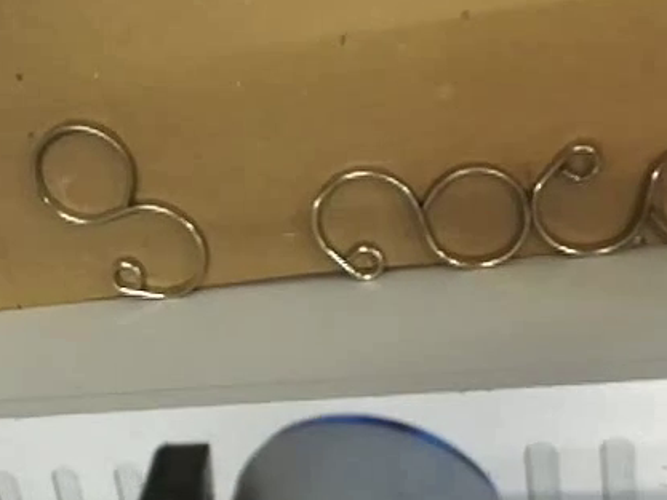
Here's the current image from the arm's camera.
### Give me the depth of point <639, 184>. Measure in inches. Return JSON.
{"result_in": 14.6}

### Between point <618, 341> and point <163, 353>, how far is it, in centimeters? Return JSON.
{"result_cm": 14.1}

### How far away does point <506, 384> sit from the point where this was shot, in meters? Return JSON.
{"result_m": 0.298}

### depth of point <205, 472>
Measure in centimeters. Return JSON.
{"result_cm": 14.3}

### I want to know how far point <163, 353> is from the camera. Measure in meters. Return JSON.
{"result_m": 0.368}

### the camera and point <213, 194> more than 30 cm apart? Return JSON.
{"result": true}

